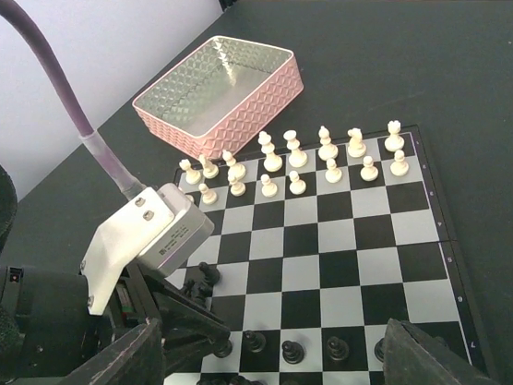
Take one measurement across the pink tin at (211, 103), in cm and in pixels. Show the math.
Real size ≈ 19.4 cm
Edge pixels: (165, 141), (281, 48)
Size in the image = √((281 - 165)² + (141 - 48)²) = 149 px
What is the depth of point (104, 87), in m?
0.649
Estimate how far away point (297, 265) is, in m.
0.307
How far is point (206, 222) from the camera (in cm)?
20.8
